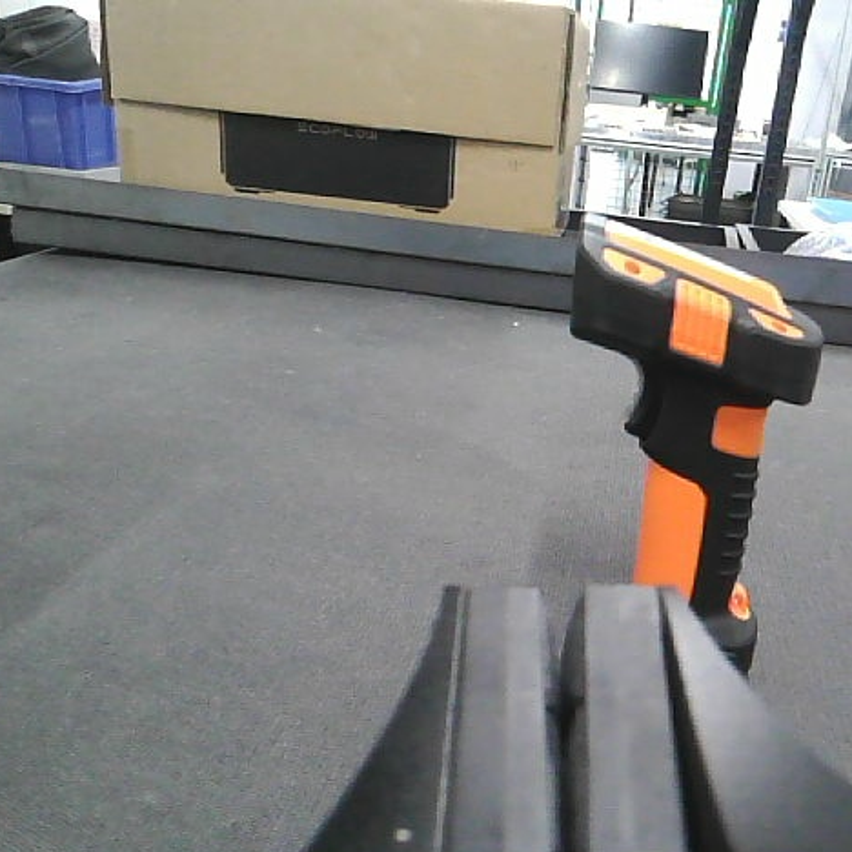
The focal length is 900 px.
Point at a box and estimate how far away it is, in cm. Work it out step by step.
Pixel: (252, 104)
Opposite edges: (119, 116), (581, 116)
Size in the image = 581 - 119 = 462 px
True size ≈ 49.3 cm
Depth = focal length · true size / size in the image = 900 · 49.3 / 462 = 96.0 cm
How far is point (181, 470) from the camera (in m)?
0.53
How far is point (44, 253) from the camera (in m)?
1.01
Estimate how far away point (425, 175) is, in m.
0.97
